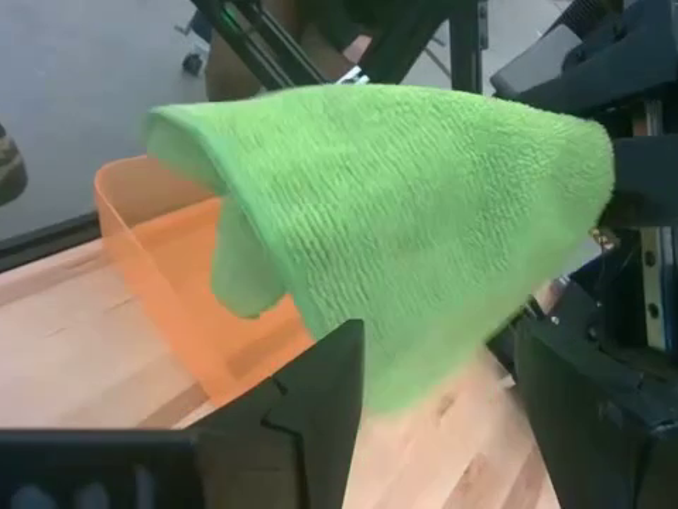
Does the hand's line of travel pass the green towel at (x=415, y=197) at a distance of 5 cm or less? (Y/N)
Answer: Y
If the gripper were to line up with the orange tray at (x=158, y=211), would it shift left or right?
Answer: left
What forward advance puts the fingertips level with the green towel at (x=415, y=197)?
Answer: 3.7 cm
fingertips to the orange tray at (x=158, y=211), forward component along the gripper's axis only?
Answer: 25.2 cm
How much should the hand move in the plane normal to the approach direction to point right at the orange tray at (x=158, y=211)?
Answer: left: 19.9 cm, then down: 3.7 cm
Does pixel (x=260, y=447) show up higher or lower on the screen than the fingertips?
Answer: lower
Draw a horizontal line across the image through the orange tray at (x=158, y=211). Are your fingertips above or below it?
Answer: below
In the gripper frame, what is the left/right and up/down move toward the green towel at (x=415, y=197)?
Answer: left: 0.5 cm, then up: 2.5 cm
